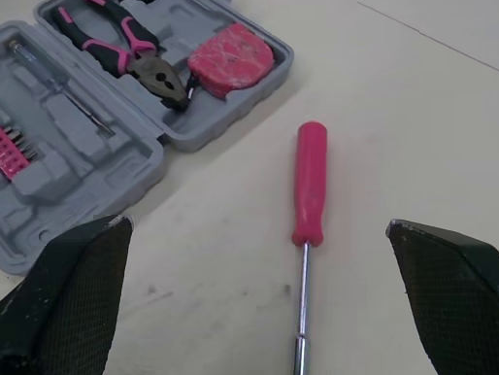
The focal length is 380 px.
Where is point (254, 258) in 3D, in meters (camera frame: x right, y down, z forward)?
(0.003, 0.043, 0.227)

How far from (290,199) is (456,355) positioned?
0.575 feet

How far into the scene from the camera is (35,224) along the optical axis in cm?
22.7

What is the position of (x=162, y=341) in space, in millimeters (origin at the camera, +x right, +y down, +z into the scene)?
(-48, 84, 203)

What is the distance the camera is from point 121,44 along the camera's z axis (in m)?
0.305

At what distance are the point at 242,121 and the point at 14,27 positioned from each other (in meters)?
0.203

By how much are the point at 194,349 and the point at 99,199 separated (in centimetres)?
10.8

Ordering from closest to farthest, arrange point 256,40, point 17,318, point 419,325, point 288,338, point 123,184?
point 17,318 → point 419,325 → point 288,338 → point 123,184 → point 256,40

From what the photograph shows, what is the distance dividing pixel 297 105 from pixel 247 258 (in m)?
0.123

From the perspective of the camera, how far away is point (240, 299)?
215 mm

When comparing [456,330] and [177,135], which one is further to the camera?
[177,135]

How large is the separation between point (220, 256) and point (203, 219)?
0.027 m

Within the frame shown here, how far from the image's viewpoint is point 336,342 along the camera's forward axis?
0.203 metres

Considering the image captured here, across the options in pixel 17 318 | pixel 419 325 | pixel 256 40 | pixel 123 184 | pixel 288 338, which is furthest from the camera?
pixel 256 40

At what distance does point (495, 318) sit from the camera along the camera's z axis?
2.52 inches

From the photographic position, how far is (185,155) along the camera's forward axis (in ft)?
0.863

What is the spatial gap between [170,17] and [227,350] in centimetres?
26.4

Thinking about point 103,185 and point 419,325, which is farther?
point 103,185

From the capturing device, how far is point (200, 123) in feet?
0.892

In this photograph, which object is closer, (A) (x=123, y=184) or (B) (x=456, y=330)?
(B) (x=456, y=330)

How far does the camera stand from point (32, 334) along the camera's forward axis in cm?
5.4

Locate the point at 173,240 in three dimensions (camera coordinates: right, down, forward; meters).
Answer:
(-0.047, 0.033, 0.232)

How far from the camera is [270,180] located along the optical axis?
0.833 feet
